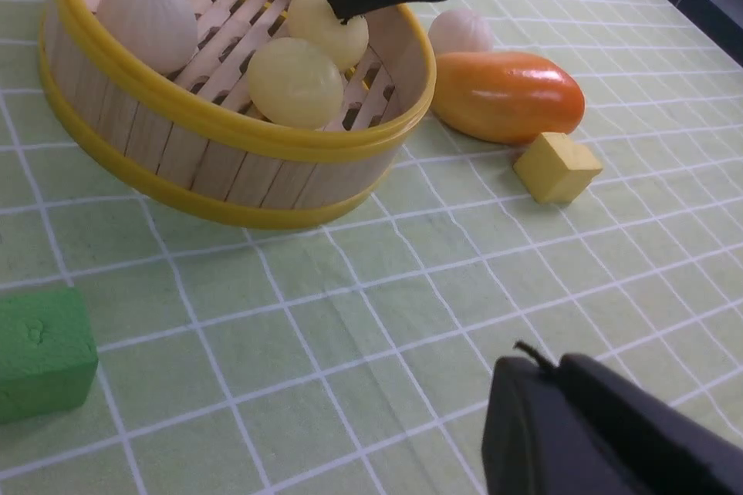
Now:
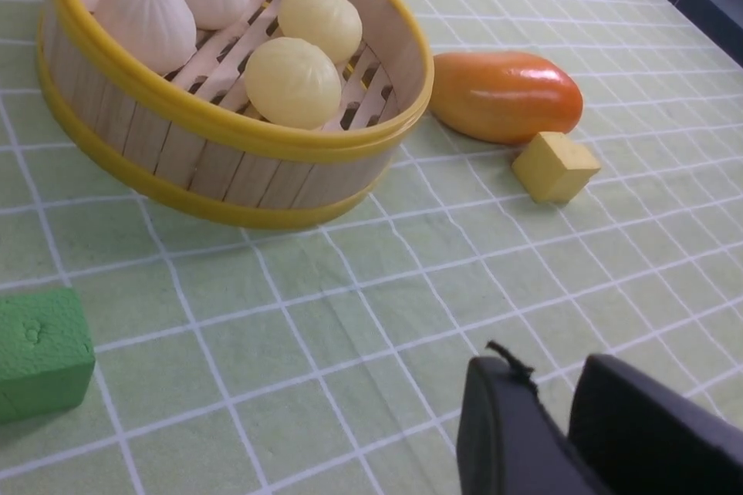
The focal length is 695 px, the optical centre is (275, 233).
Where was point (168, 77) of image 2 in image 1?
[170, 77]
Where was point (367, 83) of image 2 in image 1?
[369, 84]
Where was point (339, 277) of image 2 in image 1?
[341, 278]
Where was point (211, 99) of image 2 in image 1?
[213, 99]
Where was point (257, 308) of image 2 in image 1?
[259, 308]
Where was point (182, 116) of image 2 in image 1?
[184, 116]
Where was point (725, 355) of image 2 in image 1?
[728, 356]
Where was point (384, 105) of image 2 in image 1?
[386, 105]
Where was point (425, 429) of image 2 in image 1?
[427, 430]
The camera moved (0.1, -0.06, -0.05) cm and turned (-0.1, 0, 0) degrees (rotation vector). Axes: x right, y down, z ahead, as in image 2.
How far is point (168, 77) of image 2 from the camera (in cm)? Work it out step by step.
Same point in image 1: (170, 77)
Lens distortion: small
Corrected for the turn = (170, 77) rotated by (0.1, 0, 0) degrees = (170, 76)
Shift in x = 170 - 168 = 2 px, too small to triangulate
Depth ≈ 37.0 cm
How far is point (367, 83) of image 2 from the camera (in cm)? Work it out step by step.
Same point in image 1: (369, 84)
Lens distortion: small
Corrected for the turn = (369, 84) rotated by (0.1, 0, 0) degrees = (369, 83)
Shift in x = 369 - 367 = 2 px, too small to triangulate
Depth ≈ 44.8 cm
